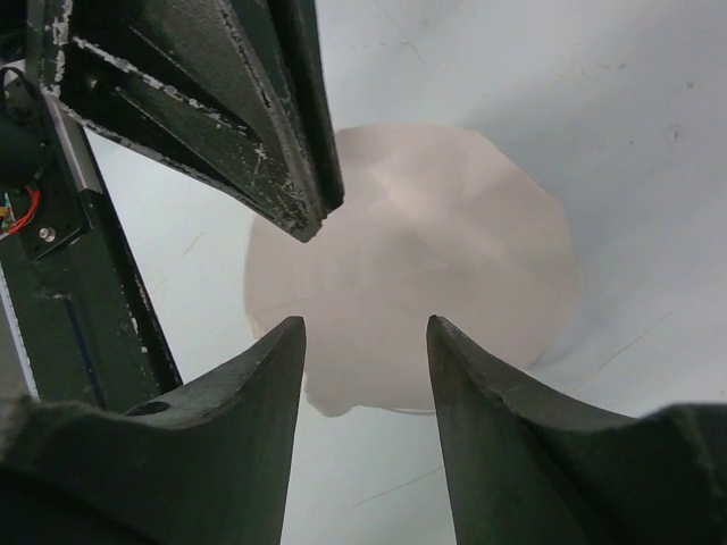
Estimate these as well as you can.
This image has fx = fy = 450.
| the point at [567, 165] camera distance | 12.8 inches |
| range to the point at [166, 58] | 4.5 inches |
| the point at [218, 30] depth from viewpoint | 4.0 inches |
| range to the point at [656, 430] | 1.4 inches |
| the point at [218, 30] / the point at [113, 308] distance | 14.7 inches |
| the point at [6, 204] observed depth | 17.4 inches |
